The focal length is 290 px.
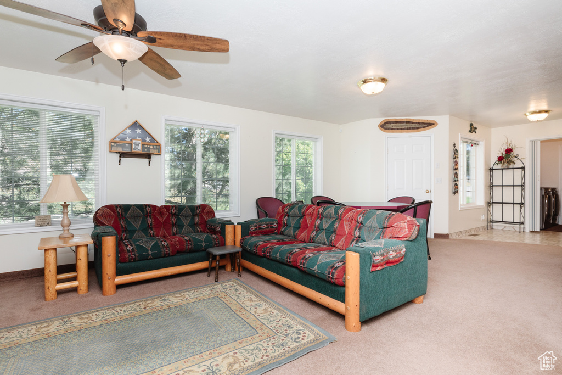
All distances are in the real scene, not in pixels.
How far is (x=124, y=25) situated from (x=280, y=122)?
3.90m

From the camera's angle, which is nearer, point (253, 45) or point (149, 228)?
point (253, 45)

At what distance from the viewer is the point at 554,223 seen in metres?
7.95

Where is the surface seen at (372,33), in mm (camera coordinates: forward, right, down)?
(2627, 823, -1389)

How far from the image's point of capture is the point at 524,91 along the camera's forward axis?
428 cm

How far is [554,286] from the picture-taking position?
3125 mm

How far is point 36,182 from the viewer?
3.62 m

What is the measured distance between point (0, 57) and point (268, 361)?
404cm

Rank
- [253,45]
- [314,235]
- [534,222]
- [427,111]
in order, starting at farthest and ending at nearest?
[534,222] → [427,111] → [314,235] → [253,45]

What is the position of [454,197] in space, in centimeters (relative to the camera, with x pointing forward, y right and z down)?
(605, 361, 21)

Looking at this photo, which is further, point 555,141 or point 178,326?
point 555,141

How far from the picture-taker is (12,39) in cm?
273

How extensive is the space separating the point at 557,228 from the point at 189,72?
9.12m

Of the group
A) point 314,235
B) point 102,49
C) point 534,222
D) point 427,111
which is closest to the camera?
point 102,49

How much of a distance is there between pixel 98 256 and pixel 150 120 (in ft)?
6.78

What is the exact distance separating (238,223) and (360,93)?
103 inches

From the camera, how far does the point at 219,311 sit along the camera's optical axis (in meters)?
2.52

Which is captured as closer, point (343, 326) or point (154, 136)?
point (343, 326)

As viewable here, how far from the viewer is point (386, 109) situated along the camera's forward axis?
5.31m

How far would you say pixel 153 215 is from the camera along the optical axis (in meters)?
3.86

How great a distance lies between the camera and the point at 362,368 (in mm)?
1753

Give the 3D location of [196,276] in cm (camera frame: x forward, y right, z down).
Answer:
(353, -103, 108)

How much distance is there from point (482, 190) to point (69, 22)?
800 centimetres
